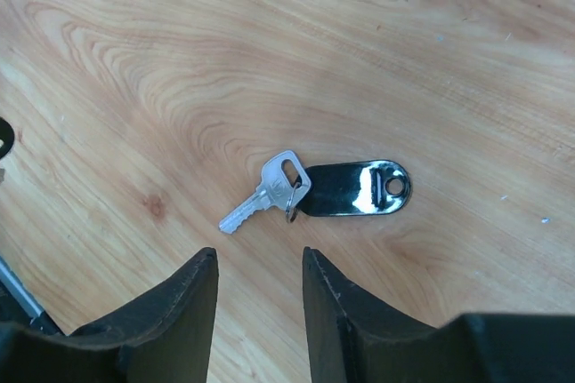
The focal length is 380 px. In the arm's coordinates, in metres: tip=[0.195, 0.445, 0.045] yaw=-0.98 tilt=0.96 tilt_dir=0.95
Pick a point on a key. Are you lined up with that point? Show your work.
Key: pixel (268, 193)
Spot straight below the gripper: (278, 249)
Offset right in the picture ≈ -0.003 m
Offset up in the picture ≈ 0.026 m
Picture right, in the arm's axes = (cos(yaw), sin(yaw)) = (cos(-0.98), sin(-0.98)) = (0.557, -0.830)
Picture up, in the arm's axes = (-sin(yaw), cos(yaw)) = (0.830, 0.557)
Move = offset right × picture right + offset up × picture up = -0.003 × (0.557, -0.830) + 0.026 × (0.830, 0.557) = (0.020, 0.017) m
New position = tip + move = (0.195, 0.445) + (0.020, 0.017) = (0.215, 0.462) m
Distance to move = √(0.020² + 0.017²) = 0.026 m
Lined up (within 0.02 m)? 0.026 ≥ 0.02, so no
